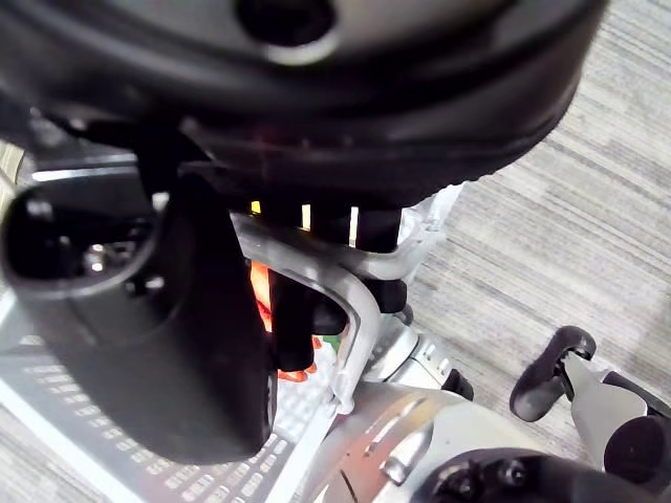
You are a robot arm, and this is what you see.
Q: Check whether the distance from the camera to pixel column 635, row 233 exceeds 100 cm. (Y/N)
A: N.
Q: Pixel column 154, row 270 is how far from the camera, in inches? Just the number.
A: 1.8
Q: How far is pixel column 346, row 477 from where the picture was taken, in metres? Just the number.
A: 0.148
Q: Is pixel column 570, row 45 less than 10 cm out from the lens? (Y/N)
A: Y.
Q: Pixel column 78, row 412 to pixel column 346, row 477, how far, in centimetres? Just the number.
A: 26.0
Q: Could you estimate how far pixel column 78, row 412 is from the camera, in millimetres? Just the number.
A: 268
